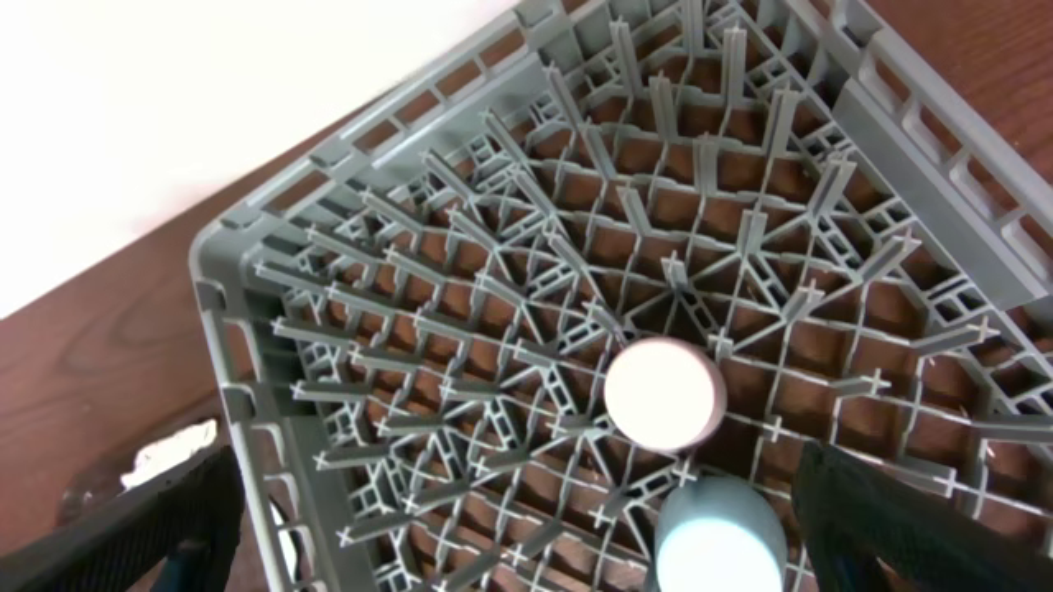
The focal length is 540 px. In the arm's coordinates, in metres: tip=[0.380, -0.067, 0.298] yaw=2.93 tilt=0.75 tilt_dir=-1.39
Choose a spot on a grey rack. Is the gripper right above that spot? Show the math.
Grey rack: at (700, 171)
Going straight down, the gripper lands at: (651, 450)
Gap right in the picture ~ 0.036 m
Gap up in the picture ~ 0.181 m
Picture right, in the arm's axes = (cos(yaw), sin(yaw)) = (cos(2.93), sin(2.93)) = (-0.978, 0.210)
Picture up, in the arm's axes = (-sin(yaw), cos(yaw)) = (-0.210, -0.978)
Move = gap right * picture right + gap up * picture up = 0.036 * (-0.978, 0.210) + 0.181 * (-0.210, -0.978) = (-0.073, -0.169) m
Target = tip + move = (0.380, -0.067) + (-0.073, -0.169) = (0.307, -0.236) m
Length of the move = sqrt((-0.073)**2 + (-0.169)**2) = 0.184 m
Lined up (within 0.02 m)? 0.184 >= 0.02, so no
